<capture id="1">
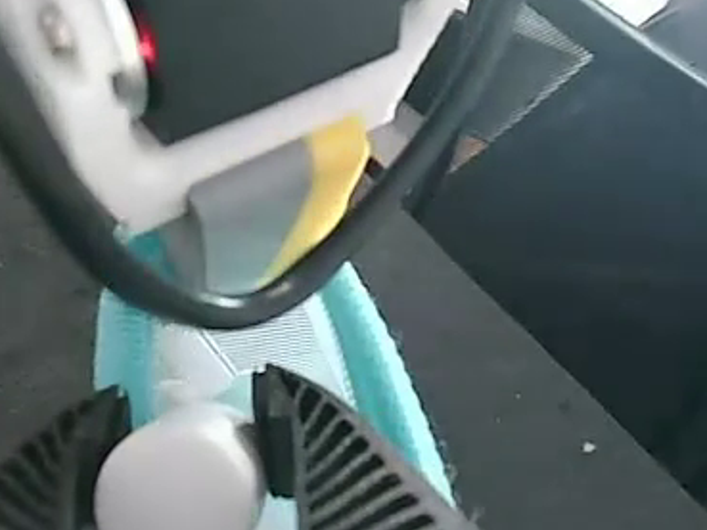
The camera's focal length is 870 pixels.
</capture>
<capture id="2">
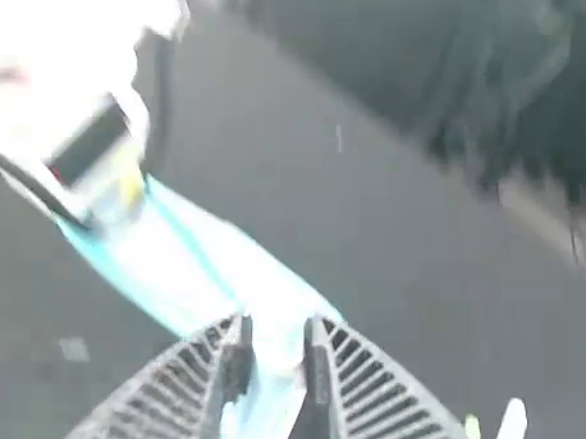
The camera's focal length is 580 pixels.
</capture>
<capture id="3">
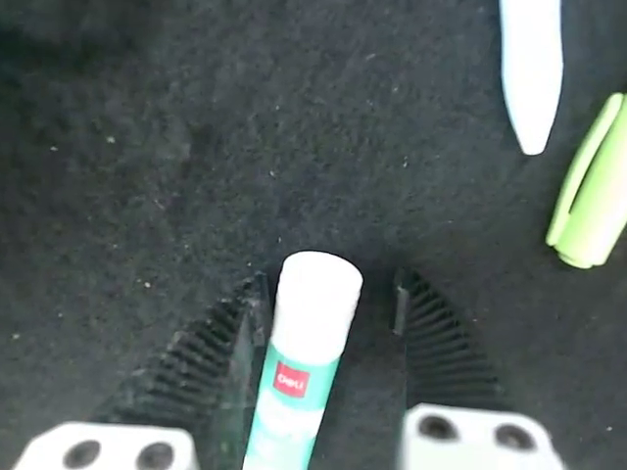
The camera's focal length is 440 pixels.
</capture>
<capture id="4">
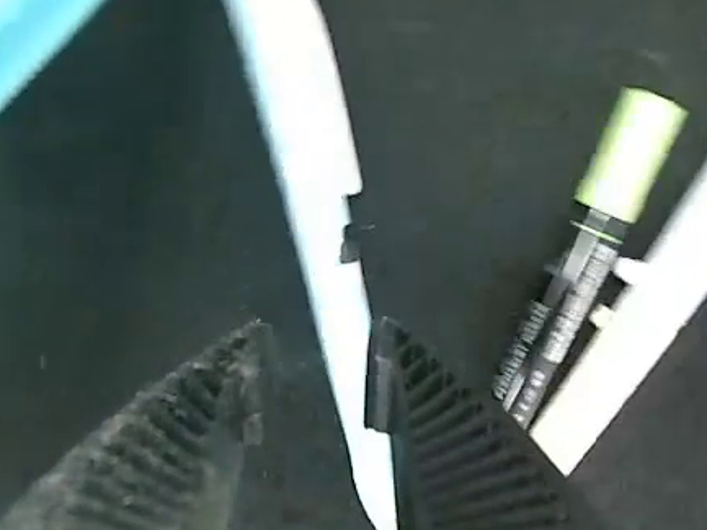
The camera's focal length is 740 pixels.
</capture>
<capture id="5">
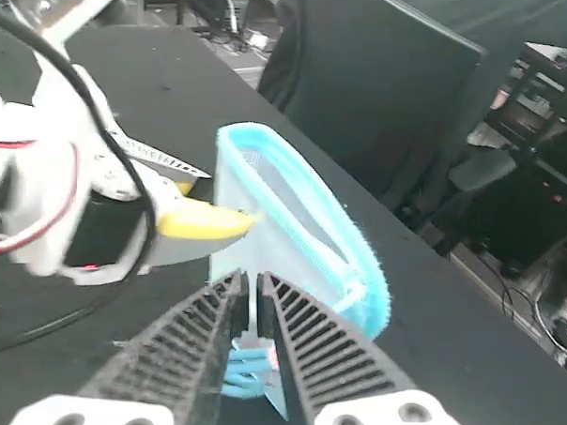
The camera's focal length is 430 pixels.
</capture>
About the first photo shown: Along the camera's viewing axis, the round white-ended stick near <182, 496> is 4.6 inches out.
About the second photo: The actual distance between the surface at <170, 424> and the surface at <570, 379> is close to 16.5 inches.
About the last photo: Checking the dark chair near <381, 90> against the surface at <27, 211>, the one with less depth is the surface at <27, 211>.
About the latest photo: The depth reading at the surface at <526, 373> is 17.1 inches.
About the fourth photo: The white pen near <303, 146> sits 6.3 inches from the camera.
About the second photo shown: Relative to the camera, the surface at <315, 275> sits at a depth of 17.8 inches.
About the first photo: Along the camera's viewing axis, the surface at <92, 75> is 3.6 inches out.
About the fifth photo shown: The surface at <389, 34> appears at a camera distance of 26.9 inches.
